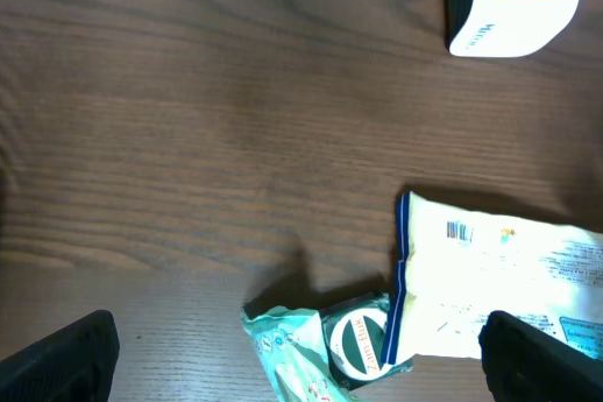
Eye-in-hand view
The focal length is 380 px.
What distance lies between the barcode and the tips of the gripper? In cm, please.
My estimate: 21.6 centimetres.
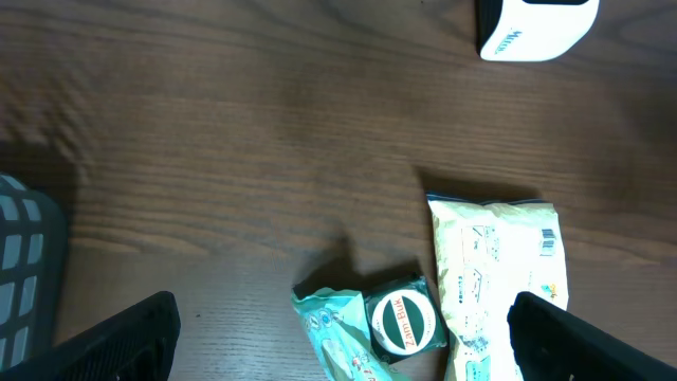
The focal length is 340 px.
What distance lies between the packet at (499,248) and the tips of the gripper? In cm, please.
My estimate: 22.2 centimetres.
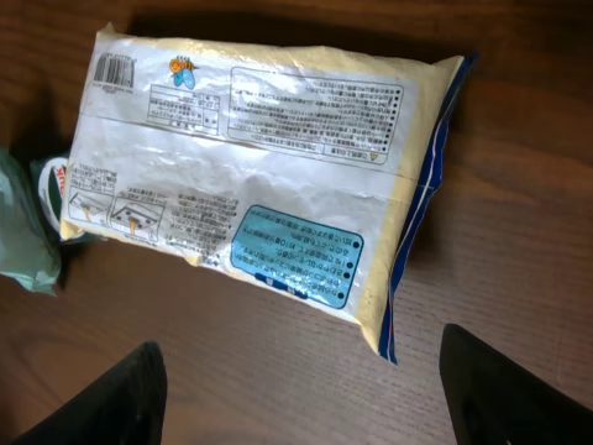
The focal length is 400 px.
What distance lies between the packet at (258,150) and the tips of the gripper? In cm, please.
My estimate: 11.6 centimetres.
